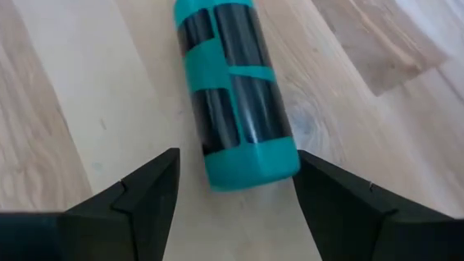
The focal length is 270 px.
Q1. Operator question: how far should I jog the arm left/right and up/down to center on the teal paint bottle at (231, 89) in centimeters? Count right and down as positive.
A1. (0, -3)

